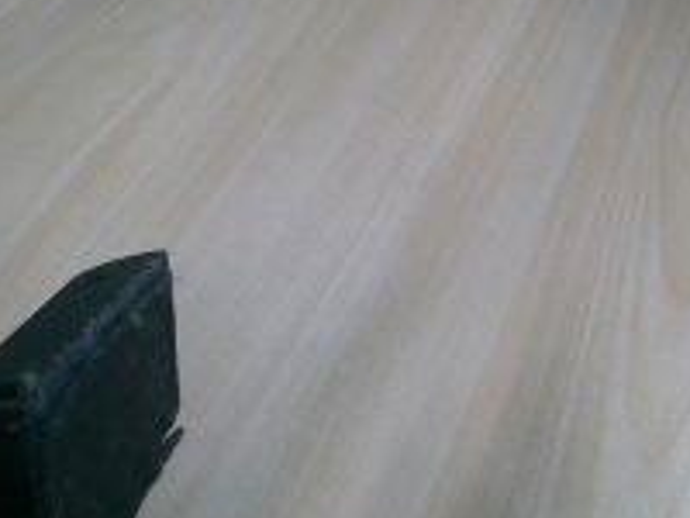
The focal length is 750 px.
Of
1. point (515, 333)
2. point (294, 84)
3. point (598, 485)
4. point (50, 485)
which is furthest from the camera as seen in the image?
point (294, 84)

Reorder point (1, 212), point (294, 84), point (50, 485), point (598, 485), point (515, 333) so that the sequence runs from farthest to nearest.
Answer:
point (294, 84), point (1, 212), point (515, 333), point (598, 485), point (50, 485)

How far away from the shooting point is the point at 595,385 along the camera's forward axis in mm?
160

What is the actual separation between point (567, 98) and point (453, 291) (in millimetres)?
77

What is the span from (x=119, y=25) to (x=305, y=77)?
6.6 centimetres

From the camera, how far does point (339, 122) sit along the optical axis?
0.21 metres

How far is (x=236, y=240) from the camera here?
187mm

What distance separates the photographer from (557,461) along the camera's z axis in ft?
0.49

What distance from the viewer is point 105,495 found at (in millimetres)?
78

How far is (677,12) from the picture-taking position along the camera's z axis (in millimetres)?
237

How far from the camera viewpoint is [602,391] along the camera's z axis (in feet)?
0.52

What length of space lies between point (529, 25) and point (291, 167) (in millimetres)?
94

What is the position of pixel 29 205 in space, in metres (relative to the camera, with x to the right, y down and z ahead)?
(-0.081, -0.014, 0.196)

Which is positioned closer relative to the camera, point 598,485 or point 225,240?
point 598,485

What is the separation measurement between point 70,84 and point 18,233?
5.6cm

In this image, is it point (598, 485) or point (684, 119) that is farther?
point (684, 119)

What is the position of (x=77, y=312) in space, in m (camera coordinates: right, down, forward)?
(-0.028, 0.006, 0.081)

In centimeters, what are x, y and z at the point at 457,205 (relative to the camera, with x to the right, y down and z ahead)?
(2.9, -1.4, 19.1)

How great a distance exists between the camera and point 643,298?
173mm

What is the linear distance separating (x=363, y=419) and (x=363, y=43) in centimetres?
12.5

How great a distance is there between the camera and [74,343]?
74mm

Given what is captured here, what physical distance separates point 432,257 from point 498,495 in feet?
0.20

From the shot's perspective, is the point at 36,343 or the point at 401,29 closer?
the point at 36,343
